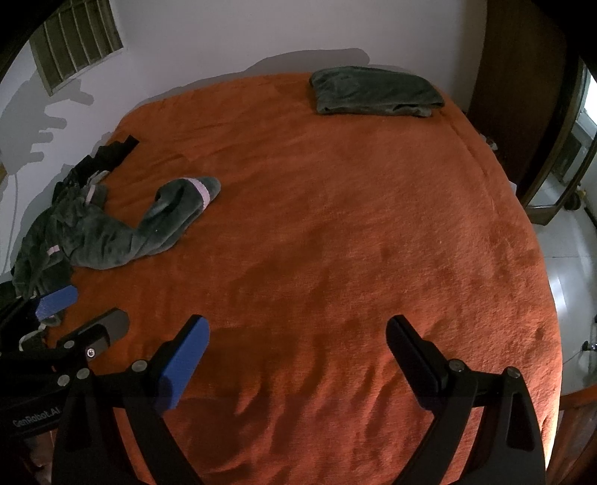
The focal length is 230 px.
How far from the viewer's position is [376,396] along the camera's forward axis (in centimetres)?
22.2

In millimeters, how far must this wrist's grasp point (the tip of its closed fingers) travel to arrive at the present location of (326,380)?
166

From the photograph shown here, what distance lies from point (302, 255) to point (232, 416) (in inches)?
9.66

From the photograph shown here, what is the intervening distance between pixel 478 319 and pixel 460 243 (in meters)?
0.12

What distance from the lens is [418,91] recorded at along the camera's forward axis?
438 mm

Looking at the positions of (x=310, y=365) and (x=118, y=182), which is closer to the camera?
(x=310, y=365)

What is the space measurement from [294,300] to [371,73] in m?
0.64

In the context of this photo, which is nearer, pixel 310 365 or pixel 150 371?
pixel 150 371

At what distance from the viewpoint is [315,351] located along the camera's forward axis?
0.26 metres

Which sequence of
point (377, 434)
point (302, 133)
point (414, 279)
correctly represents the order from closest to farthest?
1. point (377, 434)
2. point (414, 279)
3. point (302, 133)

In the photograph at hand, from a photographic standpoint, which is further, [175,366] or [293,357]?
[293,357]

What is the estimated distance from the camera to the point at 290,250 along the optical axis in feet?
1.10

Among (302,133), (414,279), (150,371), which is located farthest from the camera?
(302,133)

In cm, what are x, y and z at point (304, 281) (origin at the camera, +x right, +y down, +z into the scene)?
(1.0, 4.2, 30.8)

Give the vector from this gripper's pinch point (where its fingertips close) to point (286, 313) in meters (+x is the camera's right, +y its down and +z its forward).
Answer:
(-0.015, 0.045, 0.160)

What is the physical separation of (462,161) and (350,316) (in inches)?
16.40

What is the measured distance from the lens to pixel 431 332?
24.7 cm

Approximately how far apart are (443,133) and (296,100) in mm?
410

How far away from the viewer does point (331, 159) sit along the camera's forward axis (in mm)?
420

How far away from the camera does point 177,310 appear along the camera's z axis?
1.003 feet

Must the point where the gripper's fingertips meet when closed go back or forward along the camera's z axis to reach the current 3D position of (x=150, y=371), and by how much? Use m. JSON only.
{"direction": "back", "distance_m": 0.063}

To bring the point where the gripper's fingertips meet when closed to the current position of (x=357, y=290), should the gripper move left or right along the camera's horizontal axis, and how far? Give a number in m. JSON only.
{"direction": "right", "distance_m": 0.078}

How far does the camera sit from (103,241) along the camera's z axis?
36.6 cm

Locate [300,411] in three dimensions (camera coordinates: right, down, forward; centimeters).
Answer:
(0.4, 19.2, 22.3)

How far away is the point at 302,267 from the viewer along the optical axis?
1.043ft

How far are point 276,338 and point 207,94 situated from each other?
878 millimetres

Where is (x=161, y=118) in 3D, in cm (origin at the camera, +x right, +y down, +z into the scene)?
(-52.2, -50.6, 65.7)
